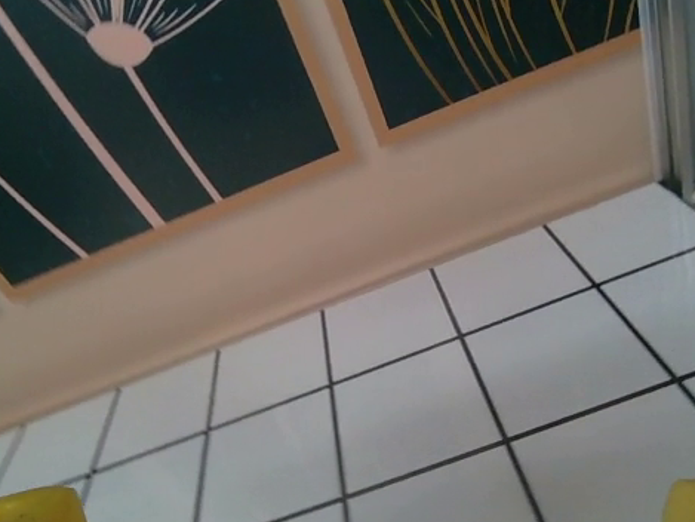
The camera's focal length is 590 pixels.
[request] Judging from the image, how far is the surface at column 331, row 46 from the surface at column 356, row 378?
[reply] 245 mm.
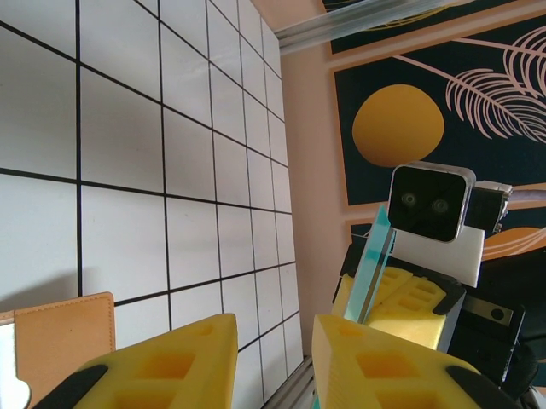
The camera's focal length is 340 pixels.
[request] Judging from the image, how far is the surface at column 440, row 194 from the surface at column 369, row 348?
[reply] 147 mm.
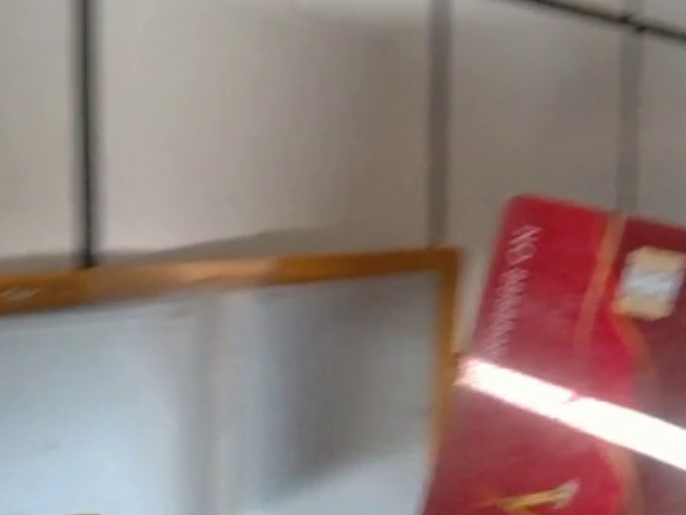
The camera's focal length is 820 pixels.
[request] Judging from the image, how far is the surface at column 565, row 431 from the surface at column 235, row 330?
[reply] 65 mm.
